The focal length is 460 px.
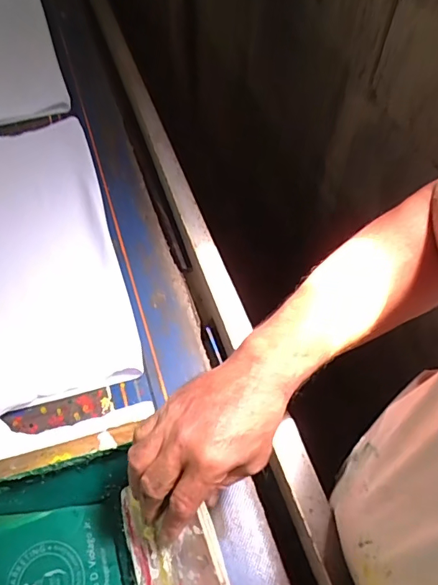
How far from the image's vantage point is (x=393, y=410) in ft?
1.273

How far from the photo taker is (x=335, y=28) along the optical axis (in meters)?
0.950

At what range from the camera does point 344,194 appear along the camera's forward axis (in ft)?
4.137

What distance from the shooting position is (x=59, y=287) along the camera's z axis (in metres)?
0.625

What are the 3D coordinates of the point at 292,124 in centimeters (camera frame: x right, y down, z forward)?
(21.4, -49.5, 141.0)

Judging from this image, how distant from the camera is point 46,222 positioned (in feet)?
2.226

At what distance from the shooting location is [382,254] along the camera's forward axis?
16.51 inches

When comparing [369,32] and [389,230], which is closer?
[389,230]

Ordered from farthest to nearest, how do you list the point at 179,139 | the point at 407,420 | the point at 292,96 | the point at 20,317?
the point at 179,139 → the point at 292,96 → the point at 20,317 → the point at 407,420

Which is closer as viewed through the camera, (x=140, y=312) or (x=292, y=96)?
(x=140, y=312)

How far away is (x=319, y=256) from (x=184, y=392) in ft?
4.257

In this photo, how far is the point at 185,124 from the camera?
1769 mm

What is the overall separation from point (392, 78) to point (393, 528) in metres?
0.852

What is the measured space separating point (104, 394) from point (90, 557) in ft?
0.560

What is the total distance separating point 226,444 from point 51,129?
651 mm

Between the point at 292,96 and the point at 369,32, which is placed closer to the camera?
the point at 369,32

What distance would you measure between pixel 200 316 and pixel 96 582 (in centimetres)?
31.8

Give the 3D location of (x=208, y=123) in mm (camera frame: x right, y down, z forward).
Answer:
(-45, -617, 1720)

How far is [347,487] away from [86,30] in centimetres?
100.0

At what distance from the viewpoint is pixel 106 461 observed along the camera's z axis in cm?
46.4

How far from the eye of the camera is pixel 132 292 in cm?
60.8

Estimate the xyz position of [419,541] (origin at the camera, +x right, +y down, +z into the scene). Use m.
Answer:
(0.134, 0.168, 0.309)

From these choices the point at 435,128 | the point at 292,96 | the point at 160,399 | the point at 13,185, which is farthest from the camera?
the point at 292,96
